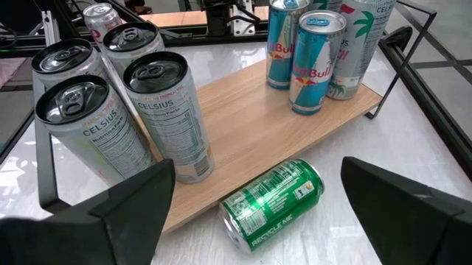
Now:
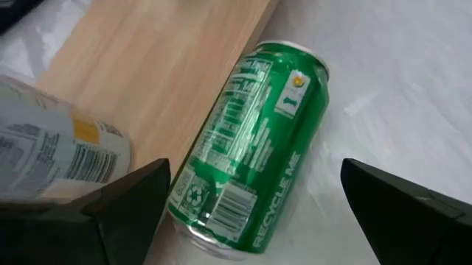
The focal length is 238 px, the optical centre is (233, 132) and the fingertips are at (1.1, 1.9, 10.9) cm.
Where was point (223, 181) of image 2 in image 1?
[256, 207]
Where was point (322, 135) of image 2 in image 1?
[305, 218]
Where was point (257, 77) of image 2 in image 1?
[292, 174]
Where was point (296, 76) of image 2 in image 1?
[308, 183]
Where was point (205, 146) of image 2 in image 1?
[254, 188]
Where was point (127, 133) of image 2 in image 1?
[213, 157]
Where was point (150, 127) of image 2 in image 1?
[227, 163]
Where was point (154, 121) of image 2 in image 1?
[230, 161]
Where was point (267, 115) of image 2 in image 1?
[288, 192]
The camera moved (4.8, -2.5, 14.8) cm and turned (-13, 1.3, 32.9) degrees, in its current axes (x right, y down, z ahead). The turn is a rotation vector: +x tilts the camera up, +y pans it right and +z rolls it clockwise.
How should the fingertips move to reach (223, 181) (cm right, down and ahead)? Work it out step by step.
Same point in image 1: (256, 207)
Lens distortion: small
Without the rotation = (256, 207) rotated by (13, -1.3, -32.9) degrees = (271, 132)
Disparity in y = 132 - 181 = -49 px
Pixels from centre = 132 - 132 = 0 px
Depth = (focal length * move down - pixels from centre * move ahead) / disparity = (238 * (-2.5) - 0 * 14.8) / (-49) = (-595 - 0) / (-49) = -595 / (-49) = 12.1 cm
Right of the camera = (x - centre x) * depth / focal length = (223 - 233) * 12.1 / 238 = -0.5 cm
Down from the camera = (y - centre y) * depth / focal length = (181 - 132) * 12.1 / 238 = 2.5 cm
From the fingertips = (right, down, depth) - fingertips = (-0.5, 2.5, 12.1) - (1.1, 1.9, 10.9) = (-1.6, 0.6, 1.2) cm
Between the fingers? maybe
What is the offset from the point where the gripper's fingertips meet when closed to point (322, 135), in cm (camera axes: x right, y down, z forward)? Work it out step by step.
Same point in image 1: (305, 218)
Lens distortion: small
Without the rotation = (305, 218) rotated by (13, -1.3, -32.9) degrees = (316, 115)
Disparity in y = 115 - 135 = -20 px
Pixels from centre = 115 - 132 = -17 px
Depth = (focal length * move down - pixels from centre * move ahead) / disparity = (238 * (-2.5) - (-17) * 14.8) / (-20) = (-595 - (-251.6)) / (-20) = -343.4 / (-20) = 17.2 cm
Right of the camera = (x - centre x) * depth / focal length = (322 - 233) * 17.2 / 238 = 6.4 cm
Down from the camera = (y - centre y) * depth / focal length = (135 - 132) * 17.2 / 238 = 0.2 cm
From the fingertips = (right, down, depth) - fingertips = (6.4, 0.2, 17.2) - (1.1, 1.9, 10.9) = (5.3, -1.7, 6.3) cm
Between the fingers? no
